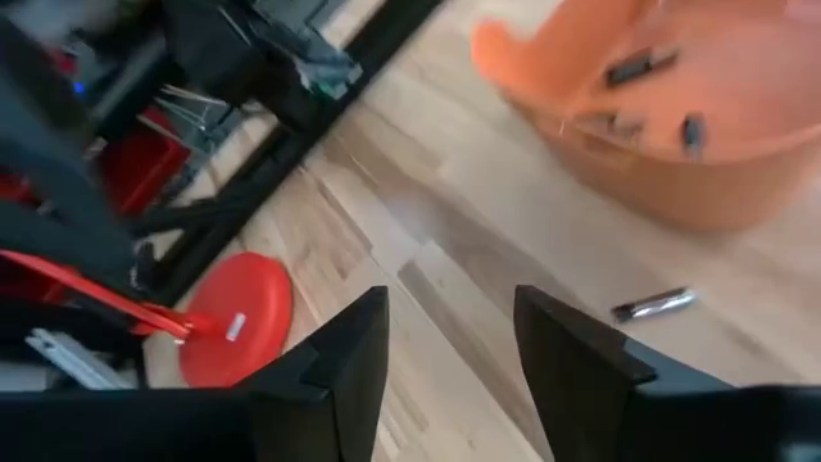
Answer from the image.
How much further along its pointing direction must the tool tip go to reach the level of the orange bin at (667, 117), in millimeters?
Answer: 205 mm.
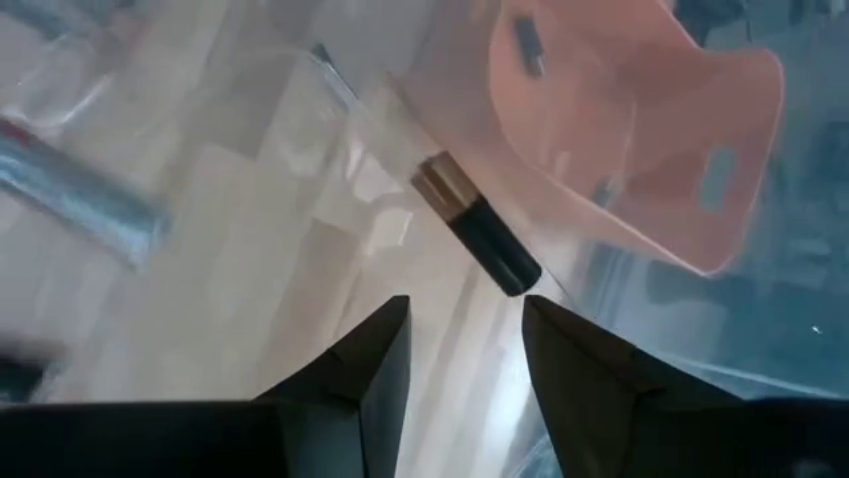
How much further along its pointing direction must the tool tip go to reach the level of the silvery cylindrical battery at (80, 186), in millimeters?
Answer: 117 mm.
